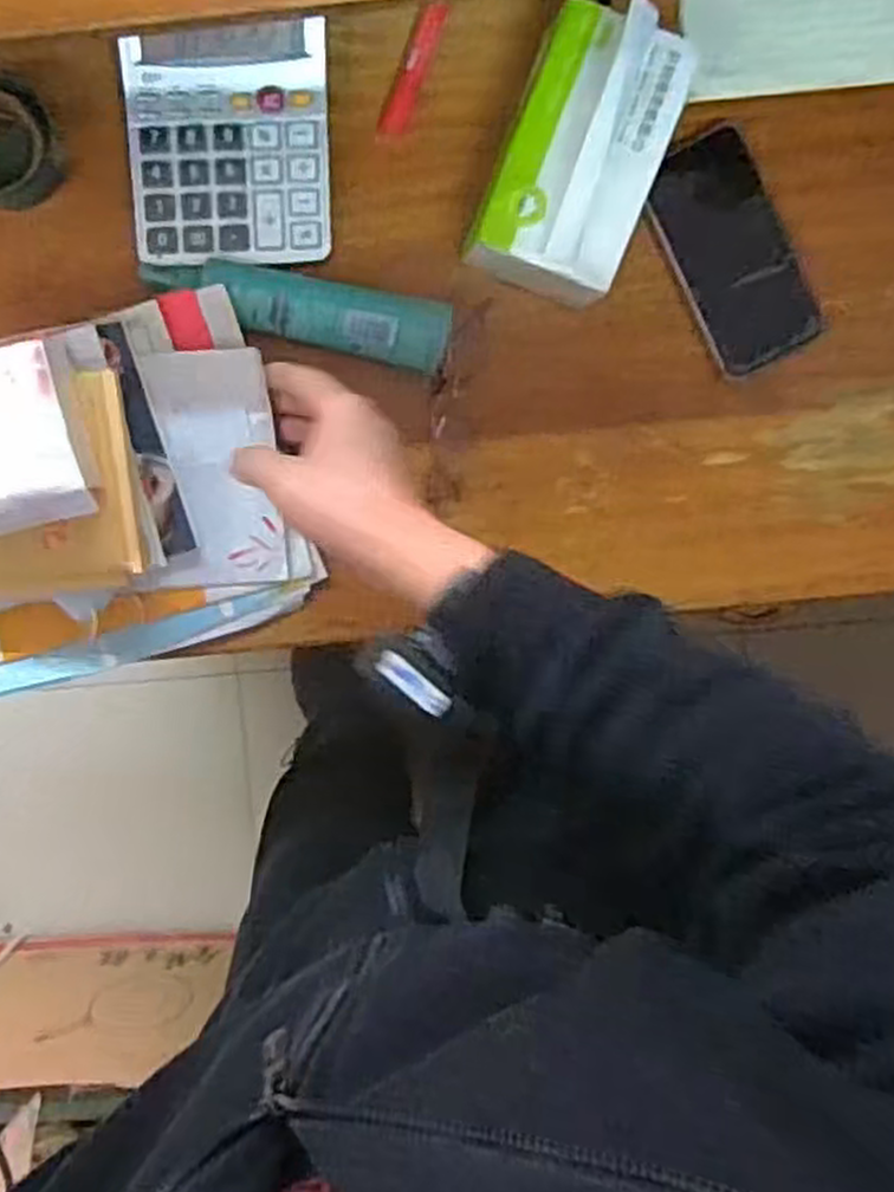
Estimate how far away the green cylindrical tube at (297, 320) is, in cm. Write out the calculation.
Edges: (139, 267), (451, 344)
Physical size: about 21.5 cm
Apparent size = sqrt((451 - 139)^2 + (344 - 267)^2) = 321 px
Focal length: about 940 px
Distance = focal length * physical size / apparent size = 940 * 21.5 / 321 = 63.0 cm
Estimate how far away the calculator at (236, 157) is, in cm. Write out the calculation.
Edges: (230, 23), (230, 261)
Physical size: about 15.6 cm
Apparent size = 261 - 23 = 238 px
Distance = focal length * physical size / apparent size = 940 * 15.6 / 238 = 61.6 cm
